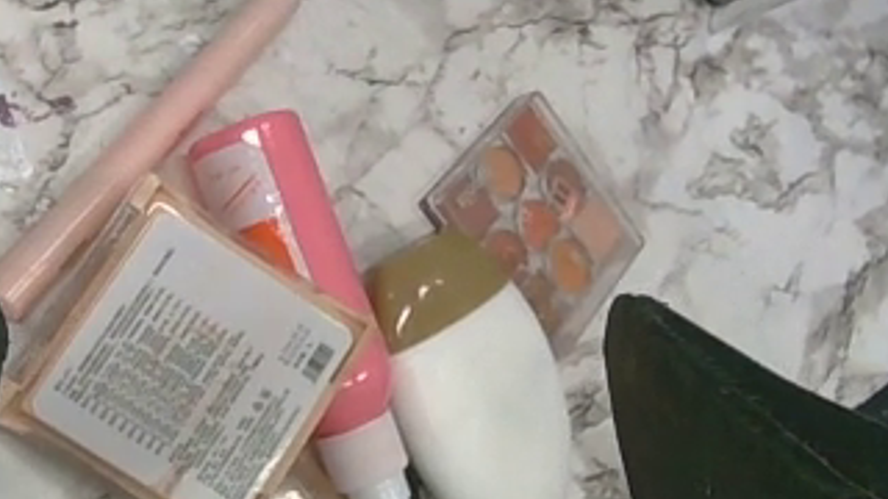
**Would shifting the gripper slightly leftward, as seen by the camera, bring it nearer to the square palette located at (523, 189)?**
No

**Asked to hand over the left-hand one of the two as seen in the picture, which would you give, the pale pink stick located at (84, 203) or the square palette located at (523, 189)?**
The pale pink stick

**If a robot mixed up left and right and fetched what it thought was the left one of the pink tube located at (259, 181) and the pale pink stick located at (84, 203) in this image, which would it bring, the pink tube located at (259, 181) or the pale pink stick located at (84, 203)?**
The pink tube

